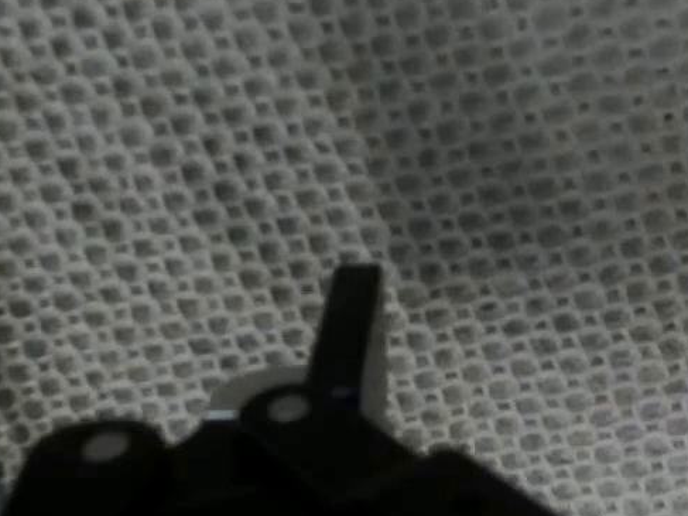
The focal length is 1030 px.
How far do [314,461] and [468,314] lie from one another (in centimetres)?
7.5

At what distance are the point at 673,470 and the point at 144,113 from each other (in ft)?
0.361

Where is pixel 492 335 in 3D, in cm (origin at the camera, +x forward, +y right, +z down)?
(17.5, 2.5, 1.3)

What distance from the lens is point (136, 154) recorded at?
0.171 m

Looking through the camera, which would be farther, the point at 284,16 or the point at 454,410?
the point at 454,410

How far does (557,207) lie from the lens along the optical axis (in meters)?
0.164

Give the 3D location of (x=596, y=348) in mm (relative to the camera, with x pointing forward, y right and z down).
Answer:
(174, 43, 16)

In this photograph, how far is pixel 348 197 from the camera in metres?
0.169

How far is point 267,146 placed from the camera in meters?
0.167

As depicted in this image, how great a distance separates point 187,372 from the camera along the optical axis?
18.8 centimetres

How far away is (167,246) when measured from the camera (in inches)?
6.98

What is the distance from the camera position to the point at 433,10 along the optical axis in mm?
153

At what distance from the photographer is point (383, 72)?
159 mm

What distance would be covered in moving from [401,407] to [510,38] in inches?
2.71

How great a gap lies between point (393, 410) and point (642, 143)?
64mm

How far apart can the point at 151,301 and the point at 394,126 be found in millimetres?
53

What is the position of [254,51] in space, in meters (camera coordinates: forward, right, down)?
(0.161, -0.014, -0.032)

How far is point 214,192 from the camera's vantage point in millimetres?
171

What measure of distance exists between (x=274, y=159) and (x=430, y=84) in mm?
29

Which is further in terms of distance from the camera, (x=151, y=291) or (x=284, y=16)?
(x=151, y=291)

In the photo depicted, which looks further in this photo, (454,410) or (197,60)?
(454,410)
